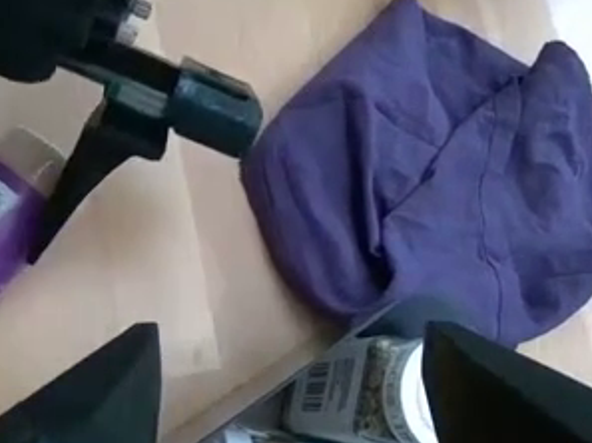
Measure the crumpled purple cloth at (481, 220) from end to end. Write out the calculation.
Physical size ≈ 19.6 cm
Opposite edges: (329, 62), (570, 314)
Apparent size = √((570 - 329)² + (314 - 62)²) = 349 px
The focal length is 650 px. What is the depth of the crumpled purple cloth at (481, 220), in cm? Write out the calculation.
Depth = focal length · physical size / apparent size = 650 · 19.6 / 349 = 36.5 cm
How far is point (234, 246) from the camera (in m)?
0.34
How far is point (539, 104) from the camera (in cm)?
38.8
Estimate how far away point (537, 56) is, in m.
0.39
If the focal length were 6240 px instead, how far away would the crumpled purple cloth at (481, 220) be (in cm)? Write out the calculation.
Depth = focal length · physical size / apparent size = 6240 · 19.6 / 349 = 350.4 cm
